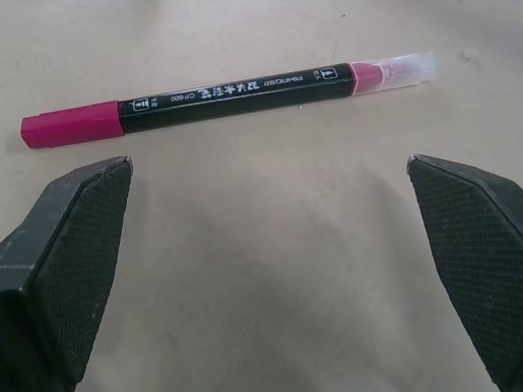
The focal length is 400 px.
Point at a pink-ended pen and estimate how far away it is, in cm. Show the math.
Pixel: (216, 93)
Edges: (20, 134), (435, 65)
Apparent span = sqrt((435 - 20)^2 + (134 - 65)^2) = 421 px
Physical span: about 13.9 cm
Depth = focal length * physical span / apparent span = 400 * 13.9 / 421 = 13.2 cm
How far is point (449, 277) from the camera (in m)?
0.083
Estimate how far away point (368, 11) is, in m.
0.165
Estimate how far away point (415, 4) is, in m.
0.168
